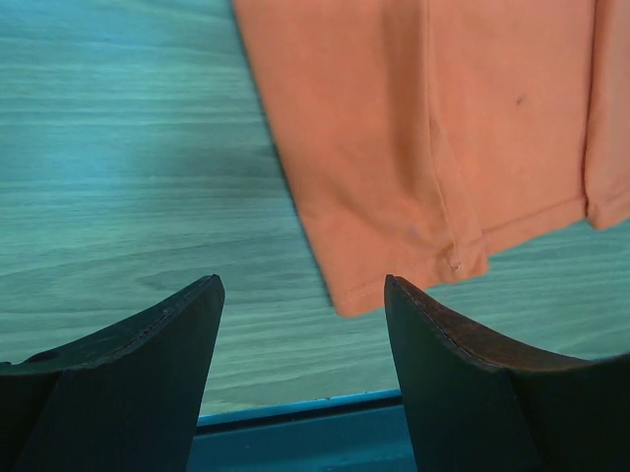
the surface at (468, 245) vs the surface at (195, 99), which is further away
=> the surface at (468, 245)
I'd like to know which is nearer the camera: the surface at (127, 266) or the surface at (207, 318).
=> the surface at (207, 318)
If I'm looking through this camera, how far away is the surface at (329, 216) (centimeters)? Roughly is fine.
=> 20 cm
What is the distance between the camera and the surface at (62, 42) (centimeters)? Roughly is fine.
=> 14 cm
What distance separates the surface at (372, 416) from the camera (centimeters)? Roughly is fine.
=> 30 cm
Distance from the surface at (127, 266) to the surface at (62, 42) (centimeters)? Roughly is fine.
=> 10 cm
